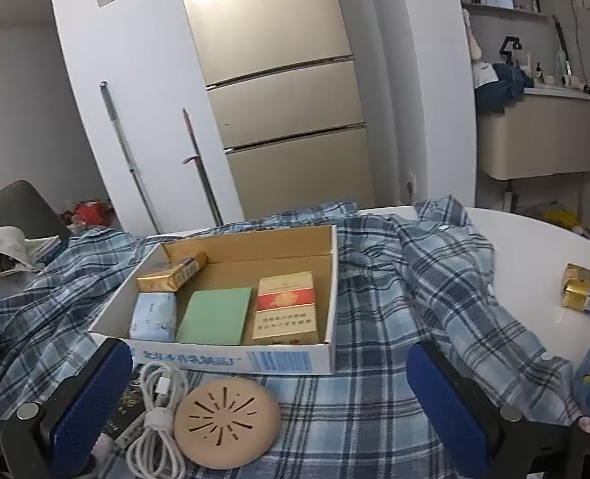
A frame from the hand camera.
How far does the camera sit from the point at (173, 236)?
=> 20.6 inches
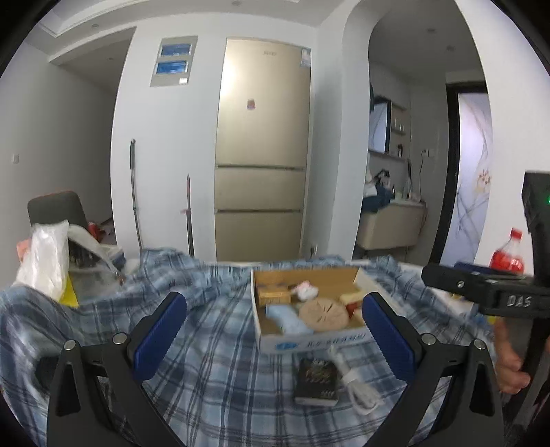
How far does the camera sit from the point at (316, 124)?
=> 61.7 inches
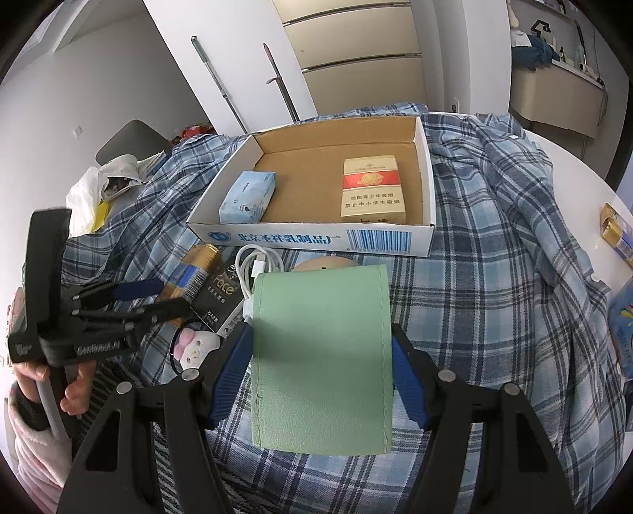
How far does the camera sit from the point at (395, 356)?
=> 3.8 inches
